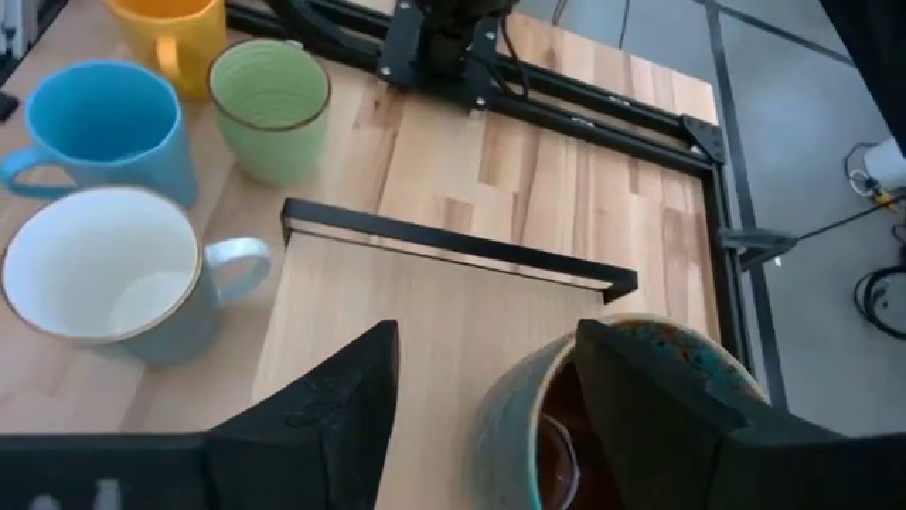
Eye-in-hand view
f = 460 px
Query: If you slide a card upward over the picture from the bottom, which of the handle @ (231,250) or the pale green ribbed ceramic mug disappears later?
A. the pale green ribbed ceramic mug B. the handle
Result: A. the pale green ribbed ceramic mug
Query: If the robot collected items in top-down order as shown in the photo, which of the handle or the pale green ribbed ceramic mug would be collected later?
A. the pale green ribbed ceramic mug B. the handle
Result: B. the handle
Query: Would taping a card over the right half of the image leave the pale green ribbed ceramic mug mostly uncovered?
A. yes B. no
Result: A. yes
